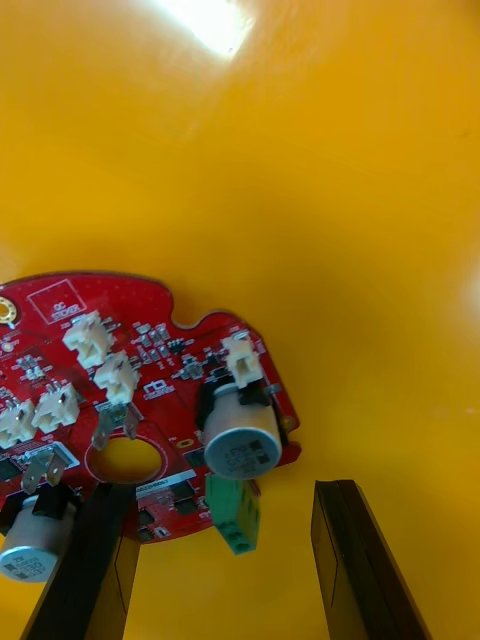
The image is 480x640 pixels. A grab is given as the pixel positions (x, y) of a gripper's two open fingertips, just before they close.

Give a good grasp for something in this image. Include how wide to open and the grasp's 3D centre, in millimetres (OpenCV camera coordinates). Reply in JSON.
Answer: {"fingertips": [[149, 391], [319, 392]], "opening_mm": 38, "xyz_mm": [1, 18, 88]}

